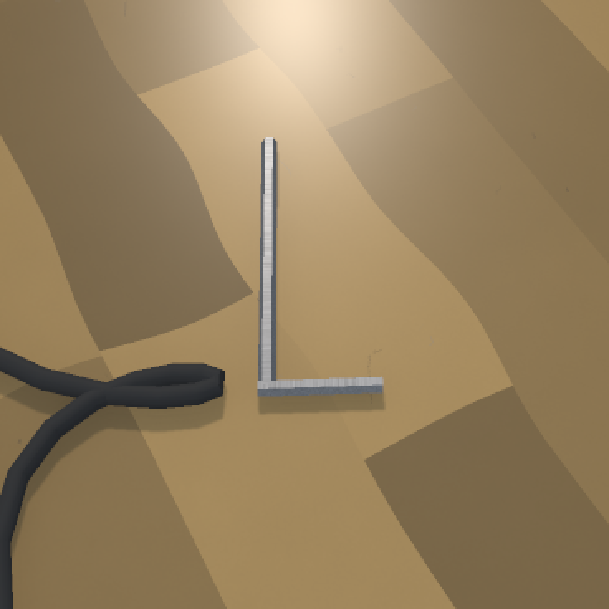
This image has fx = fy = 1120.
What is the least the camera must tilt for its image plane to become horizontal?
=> 34°
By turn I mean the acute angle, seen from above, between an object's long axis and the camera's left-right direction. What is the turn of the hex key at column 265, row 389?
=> 89°
